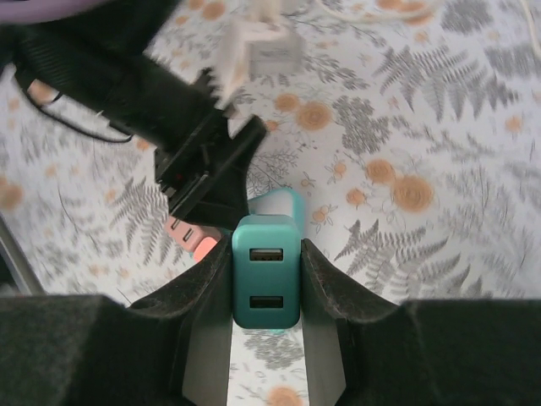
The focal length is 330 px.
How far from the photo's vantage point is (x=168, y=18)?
19.3cm

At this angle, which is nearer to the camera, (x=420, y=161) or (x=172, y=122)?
(x=172, y=122)

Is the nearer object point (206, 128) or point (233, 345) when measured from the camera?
point (233, 345)

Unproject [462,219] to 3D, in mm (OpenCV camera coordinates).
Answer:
(187, 17, 324)

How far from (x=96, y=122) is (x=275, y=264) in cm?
46.9

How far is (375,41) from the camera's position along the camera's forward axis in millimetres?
423

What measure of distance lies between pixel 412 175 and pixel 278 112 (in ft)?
0.583

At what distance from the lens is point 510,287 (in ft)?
0.967

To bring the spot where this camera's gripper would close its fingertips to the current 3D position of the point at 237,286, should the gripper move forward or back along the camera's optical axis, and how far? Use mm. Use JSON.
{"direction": "back", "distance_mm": 60}

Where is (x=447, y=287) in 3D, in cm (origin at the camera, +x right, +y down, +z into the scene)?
(16.3, 7.9, 30.6)

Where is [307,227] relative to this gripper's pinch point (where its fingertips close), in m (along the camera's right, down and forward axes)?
(0.039, 0.009, 0.207)

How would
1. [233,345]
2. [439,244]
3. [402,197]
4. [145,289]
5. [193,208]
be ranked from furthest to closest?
[145,289] → [402,197] → [439,244] → [193,208] → [233,345]

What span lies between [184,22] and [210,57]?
0.097 m

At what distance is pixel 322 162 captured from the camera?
379mm

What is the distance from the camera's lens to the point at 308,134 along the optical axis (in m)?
0.396

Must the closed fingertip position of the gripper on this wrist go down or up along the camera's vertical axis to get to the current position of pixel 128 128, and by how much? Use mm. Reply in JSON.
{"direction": "up", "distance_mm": 72}

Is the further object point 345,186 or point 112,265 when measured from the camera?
point 112,265

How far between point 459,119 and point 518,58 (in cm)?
10.2

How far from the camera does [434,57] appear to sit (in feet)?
1.298

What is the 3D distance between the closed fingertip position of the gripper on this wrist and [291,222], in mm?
27

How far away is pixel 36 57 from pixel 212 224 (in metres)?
0.165

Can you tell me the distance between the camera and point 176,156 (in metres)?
0.247

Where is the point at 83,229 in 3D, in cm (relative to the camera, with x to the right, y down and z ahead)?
(-24.1, 3.6, 42.0)

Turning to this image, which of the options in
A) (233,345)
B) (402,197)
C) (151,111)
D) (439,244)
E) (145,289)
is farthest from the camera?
(145,289)

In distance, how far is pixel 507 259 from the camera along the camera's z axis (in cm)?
30.3

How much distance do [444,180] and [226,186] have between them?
22.7cm

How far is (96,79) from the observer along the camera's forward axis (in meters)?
0.205
